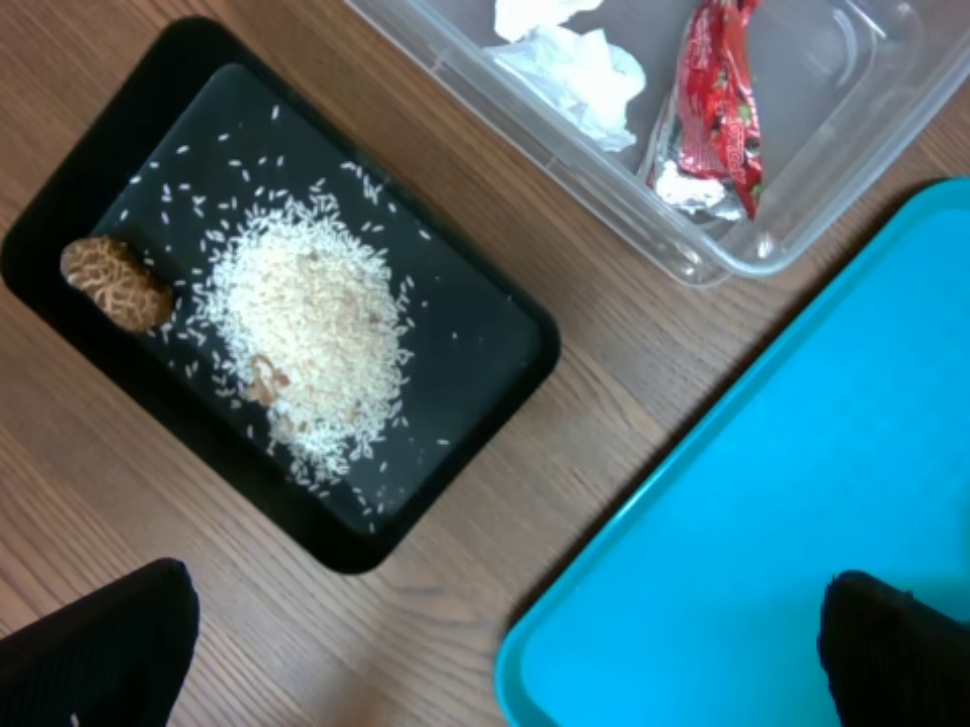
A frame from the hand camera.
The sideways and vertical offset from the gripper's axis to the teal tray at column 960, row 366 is 10.1 inches right and 3.6 inches down.
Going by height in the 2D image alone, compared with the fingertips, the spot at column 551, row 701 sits lower.
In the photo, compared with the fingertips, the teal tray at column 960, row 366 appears higher.
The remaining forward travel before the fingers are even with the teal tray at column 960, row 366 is 10.4 inches.
